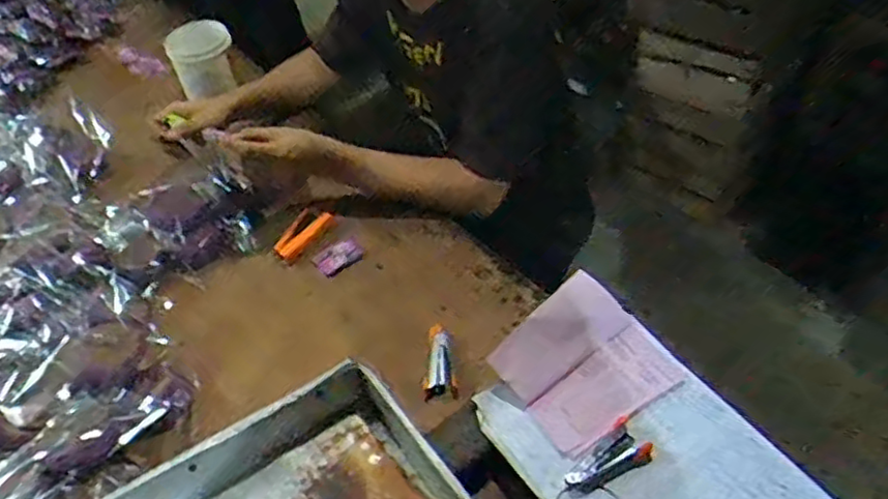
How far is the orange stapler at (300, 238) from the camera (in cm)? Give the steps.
Opposite edges: (327, 212), (280, 259)
Physical size: about 9.8 cm
Apparent size = sqrt((327 - 280)^2 + (259 - 212)^2) = 66 px
Focal length: about 700 px
Distance = focal length * physical size / apparent size = 700 * 9.8 / 66 = 103.9 cm
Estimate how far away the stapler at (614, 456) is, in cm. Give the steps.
Opposite edges: (628, 421), (563, 490)
Physical size: about 9.5 cm
Apparent size = sqrt((628 - 563)^2 + (490 - 421)^2) = 95 px
Distance = focal length * physical size / apparent size = 700 * 9.5 / 95 = 70.0 cm
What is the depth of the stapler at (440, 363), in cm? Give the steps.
Opposite edges: (431, 326), (441, 397)
Physical size: about 8.7 cm
Apparent size = sqrt((441 - 431)^2 + (397 - 326)^2) = 72 px
Distance = focal length * physical size / apparent size = 700 * 8.7 / 72 = 84.6 cm
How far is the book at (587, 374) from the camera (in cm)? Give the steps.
Opposite edges: (538, 305), (635, 411)
Physical size: about 15.8 cm
Apparent size = sqrt((635 - 538)^2 + (411 - 305)^2) = 144 px
Distance = focal length * physical size / apparent size = 700 * 15.8 / 144 = 76.8 cm
